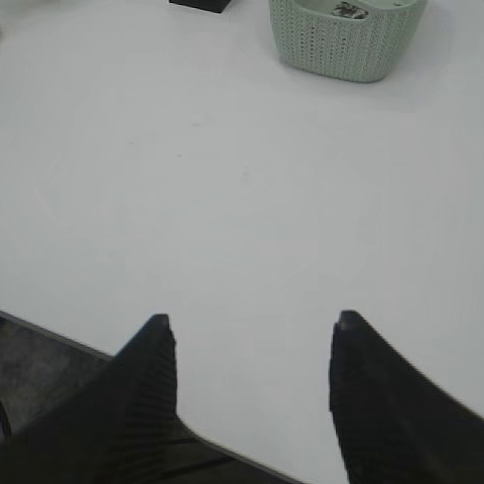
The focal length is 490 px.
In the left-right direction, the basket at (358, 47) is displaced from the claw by 11cm right.
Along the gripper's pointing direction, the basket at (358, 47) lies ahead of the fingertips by 40cm.
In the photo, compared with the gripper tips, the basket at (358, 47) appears higher.
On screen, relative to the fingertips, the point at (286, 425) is lower.
